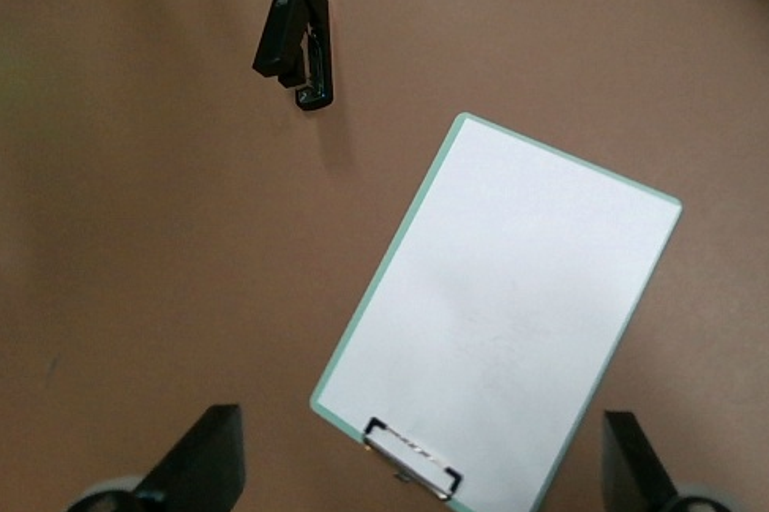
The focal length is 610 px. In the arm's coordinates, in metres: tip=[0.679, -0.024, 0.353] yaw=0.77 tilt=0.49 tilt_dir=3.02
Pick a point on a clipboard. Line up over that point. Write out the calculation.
Clipboard: pixel (466, 368)
Where the gripper would land: (590, 381)
Gap right in the picture ≈ -0.103 m
Gap up in the picture ≈ 0.010 m
Picture right, in the arm's axes = (cos(yaw), sin(yaw)) = (cos(0.77), sin(0.77)) = (0.718, 0.696)
Picture up, in the arm's axes = (-sin(yaw), cos(yaw)) = (-0.696, 0.718)
Move = gap right × picture right + gap up × picture up = -0.103 × (0.718, 0.696) + 0.010 × (-0.696, 0.718) = (-0.081, -0.065) m
New position = tip + move = (0.679, -0.024) + (-0.081, -0.065) = (0.598, -0.089) m
Distance to move = √((-0.081)² + (-0.065)²) = 0.104 m
Lined up to begin with (within 0.02 m)? 0.104 ≥ 0.02, so no
